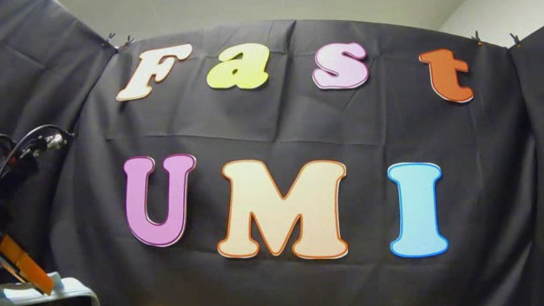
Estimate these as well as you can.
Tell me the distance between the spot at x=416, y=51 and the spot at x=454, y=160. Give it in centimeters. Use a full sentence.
As the crow flies, the spot at x=416, y=51 to the spot at x=454, y=160 is 50 centimeters.
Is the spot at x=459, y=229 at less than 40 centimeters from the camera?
Nope
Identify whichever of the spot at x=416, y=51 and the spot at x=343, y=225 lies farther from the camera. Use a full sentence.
When the spot at x=416, y=51 and the spot at x=343, y=225 are compared by camera distance, the farther is the spot at x=416, y=51.
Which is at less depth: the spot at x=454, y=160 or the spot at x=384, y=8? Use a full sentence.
For the spot at x=454, y=160 versus the spot at x=384, y=8, closer to the camera is the spot at x=454, y=160.
